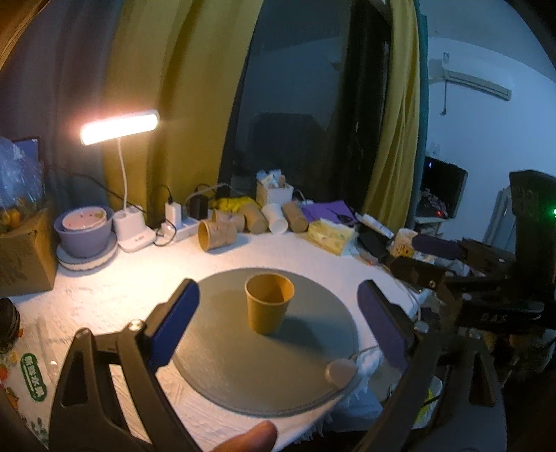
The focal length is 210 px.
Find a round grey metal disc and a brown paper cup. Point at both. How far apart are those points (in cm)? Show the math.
Round grey metal disc: pixel (244, 371), depth ≈ 23.4 cm
Brown paper cup: pixel (213, 236), depth ≈ 47.7 cm
Offset across the image ≈ 19.9 cm
Depth offset = 47.7 - 23.4 = 24.3 cm
Total distance = sqrt(offset across the image^2 + depth offset^2) = sqrt(19.9^2 + 24.3^2) = 31.4 cm
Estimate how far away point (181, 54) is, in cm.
35.9
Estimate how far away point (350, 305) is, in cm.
38.6
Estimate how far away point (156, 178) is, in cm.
49.9
